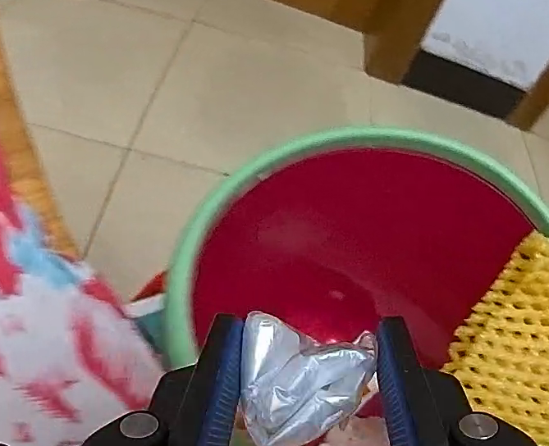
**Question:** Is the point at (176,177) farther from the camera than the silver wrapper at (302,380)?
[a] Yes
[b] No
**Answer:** [a]

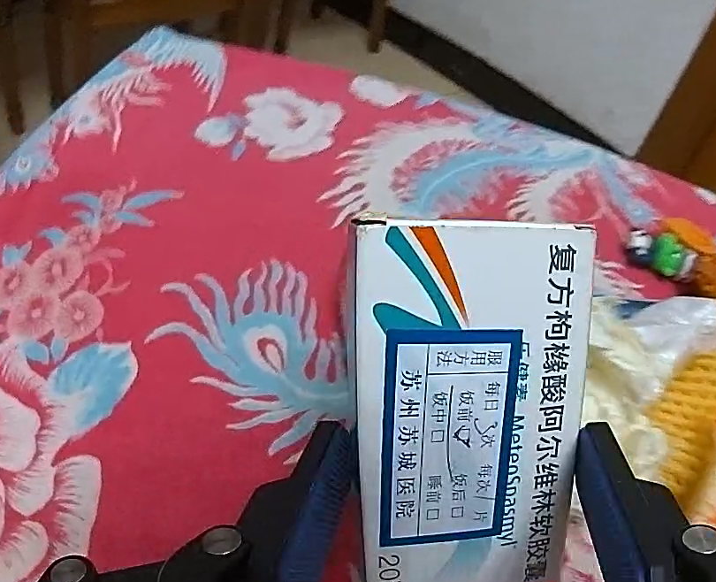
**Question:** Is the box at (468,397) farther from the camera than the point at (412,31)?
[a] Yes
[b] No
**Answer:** [b]

